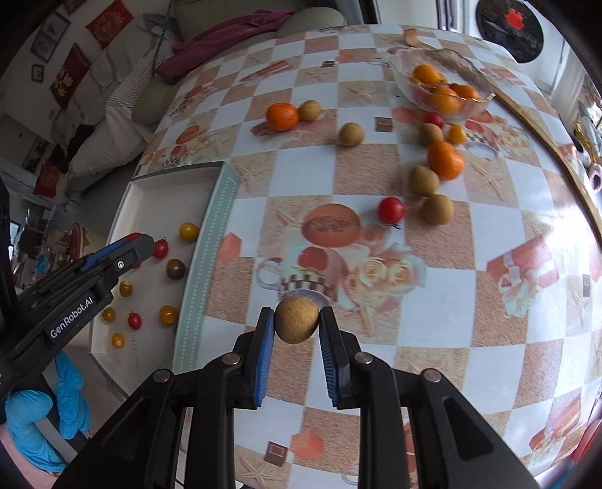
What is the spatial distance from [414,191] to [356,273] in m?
0.088

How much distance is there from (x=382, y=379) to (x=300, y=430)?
14.9 centimetres

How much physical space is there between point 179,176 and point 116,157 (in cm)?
145.3

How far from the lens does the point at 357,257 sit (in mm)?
186

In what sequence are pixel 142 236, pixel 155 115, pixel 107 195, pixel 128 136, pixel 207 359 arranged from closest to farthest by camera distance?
pixel 142 236
pixel 207 359
pixel 155 115
pixel 128 136
pixel 107 195

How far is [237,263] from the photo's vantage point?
0.220 metres

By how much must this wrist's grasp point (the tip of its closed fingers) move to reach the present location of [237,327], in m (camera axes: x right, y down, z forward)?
(-0.056, 0.029, 0.074)

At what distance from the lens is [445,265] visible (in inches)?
6.29

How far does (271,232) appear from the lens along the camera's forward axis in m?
0.217

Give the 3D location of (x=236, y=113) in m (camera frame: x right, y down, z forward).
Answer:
(-0.089, -0.215, 0.291)

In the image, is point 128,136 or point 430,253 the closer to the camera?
point 430,253

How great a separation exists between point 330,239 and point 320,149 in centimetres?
10.2

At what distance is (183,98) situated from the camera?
1.261ft

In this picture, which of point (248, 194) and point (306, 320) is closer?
point (306, 320)

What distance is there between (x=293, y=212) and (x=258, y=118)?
16.4 cm

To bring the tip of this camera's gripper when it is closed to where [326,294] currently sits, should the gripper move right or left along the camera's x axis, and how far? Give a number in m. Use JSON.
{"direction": "right", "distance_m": 0.024}

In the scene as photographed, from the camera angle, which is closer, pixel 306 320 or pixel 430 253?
pixel 306 320

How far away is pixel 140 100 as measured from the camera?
697 millimetres

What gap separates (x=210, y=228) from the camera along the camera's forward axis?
210 millimetres

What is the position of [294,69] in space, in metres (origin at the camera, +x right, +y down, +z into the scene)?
(-0.003, -0.306, 0.288)

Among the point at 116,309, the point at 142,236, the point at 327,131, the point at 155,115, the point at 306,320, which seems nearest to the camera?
the point at 306,320

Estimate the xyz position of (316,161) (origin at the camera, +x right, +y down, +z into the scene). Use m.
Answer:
(0.021, -0.098, 0.223)

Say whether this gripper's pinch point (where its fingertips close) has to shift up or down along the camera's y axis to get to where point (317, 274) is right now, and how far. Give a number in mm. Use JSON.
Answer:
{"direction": "up", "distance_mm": 22}

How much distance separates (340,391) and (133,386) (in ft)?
1.010

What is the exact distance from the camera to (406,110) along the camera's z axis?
0.680 feet

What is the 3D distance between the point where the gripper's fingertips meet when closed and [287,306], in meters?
0.019

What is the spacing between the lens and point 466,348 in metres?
0.137
